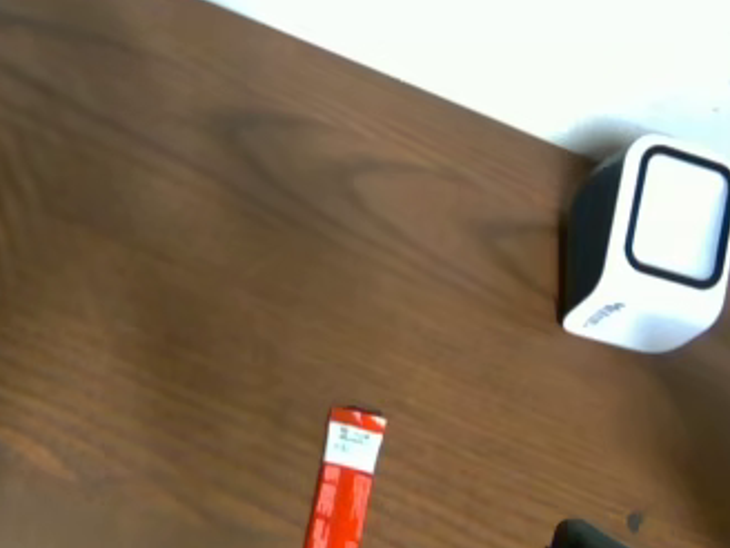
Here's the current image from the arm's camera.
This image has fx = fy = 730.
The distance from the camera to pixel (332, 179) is 50.6 cm.
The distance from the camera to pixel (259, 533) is 39.3 cm.
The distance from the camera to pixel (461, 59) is 54.2 cm.
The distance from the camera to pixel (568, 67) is 53.5 cm.
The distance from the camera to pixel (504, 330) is 50.8 cm.
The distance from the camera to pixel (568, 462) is 48.6 cm.
